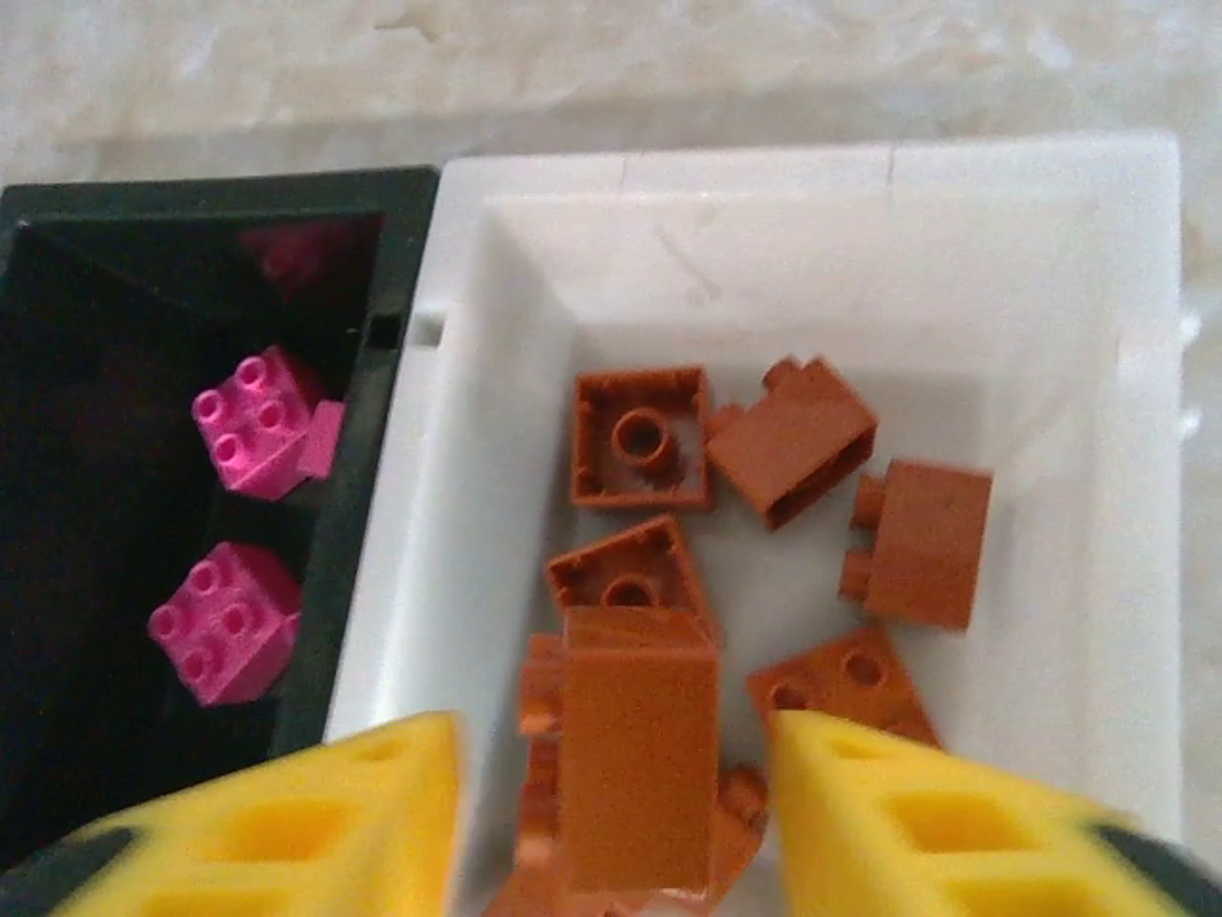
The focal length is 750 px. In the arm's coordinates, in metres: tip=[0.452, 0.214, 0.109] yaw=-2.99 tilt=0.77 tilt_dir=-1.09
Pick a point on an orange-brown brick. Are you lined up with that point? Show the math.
Orange-brown brick: at (640, 742)
Spot straight below the gripper: (616, 750)
Offset right in the picture ≈ 0.005 m
Offset up in the picture ≈ 0.001 m
Picture right, in the arm's axes = (cos(yaw), sin(yaw)) = (cos(-2.99), sin(-2.99)) = (-0.989, -0.151)
Picture up, in the arm's axes = (-sin(yaw), cos(yaw)) = (0.151, -0.989)
Move = offset right × picture right + offset up × picture up = 0.005 × (-0.989, -0.151) + 0.001 × (0.151, -0.989) = (-0.005, -0.002) m
New position = tip + move = (0.452, 0.214) + (-0.005, -0.002) = (0.447, 0.212) m
Distance to move = √((-0.005)² + (-0.002)²) = 0.005 m
Lined up (within 0.02 m)? 0.005 < 0.02, so yes
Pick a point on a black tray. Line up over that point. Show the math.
Black tray: at (115, 211)
Spot straight below the gripper: (616, 750)
Offset right in the picture ≈ -0.119 m
Offset up in the picture ≈ 0.109 m
Picture right, in the arm's axes = (cos(yaw), sin(yaw)) = (cos(-2.99), sin(-2.99)) = (-0.989, -0.151)
Picture up, in the arm's axes = (-sin(yaw), cos(yaw)) = (0.151, -0.989)
Move = offset right × picture right + offset up × picture up = -0.119 × (-0.989, -0.151) + 0.109 × (0.151, -0.989) = (0.134, -0.090) m
New position = tip + move = (0.452, 0.214) + (0.134, -0.090) = (0.586, 0.124) m
Distance to move = √(0.134² + (-0.090)²) = 0.161 m
Lined up before the move (within 0.02 m)? 0.161 ≥ 0.02, so no
